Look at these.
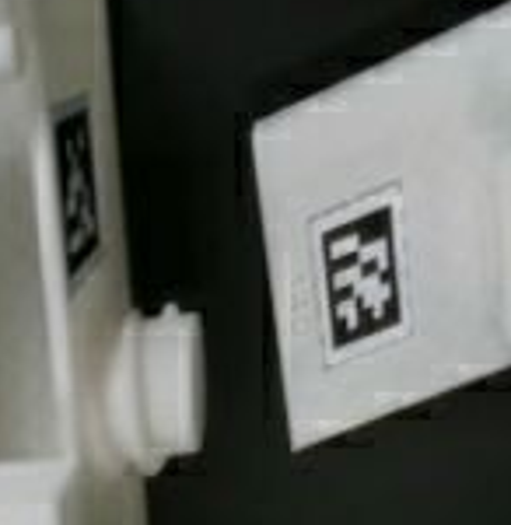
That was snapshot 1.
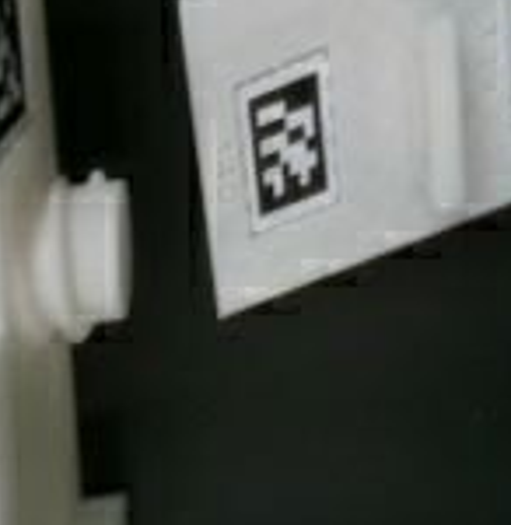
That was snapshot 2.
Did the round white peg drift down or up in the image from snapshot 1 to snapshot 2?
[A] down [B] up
B
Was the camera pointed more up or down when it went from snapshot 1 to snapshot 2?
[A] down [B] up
A
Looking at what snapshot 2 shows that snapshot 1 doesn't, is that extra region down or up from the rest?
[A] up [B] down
B
